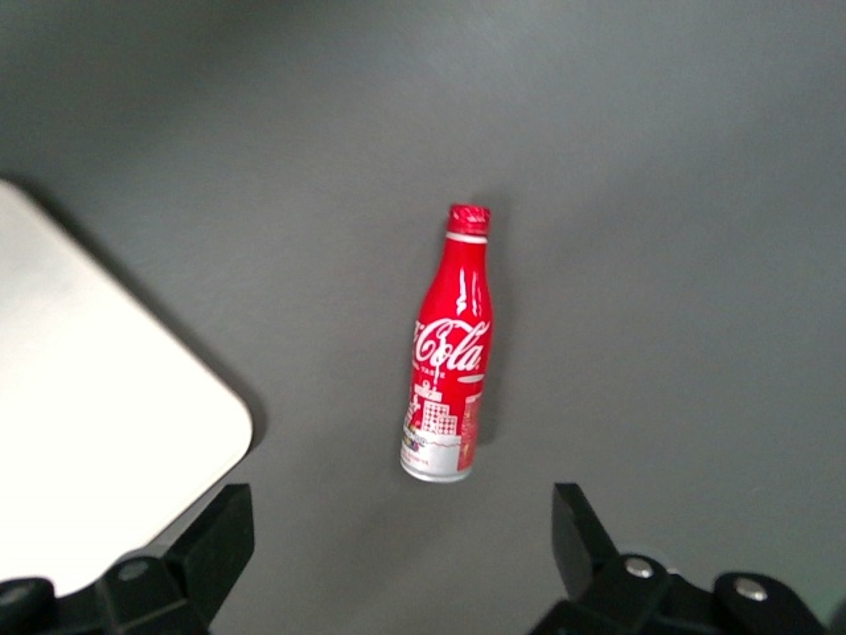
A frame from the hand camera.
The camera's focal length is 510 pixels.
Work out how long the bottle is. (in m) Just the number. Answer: 0.183
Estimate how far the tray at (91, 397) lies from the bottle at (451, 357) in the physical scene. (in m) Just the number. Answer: 0.271
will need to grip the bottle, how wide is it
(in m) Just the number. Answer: 0.049
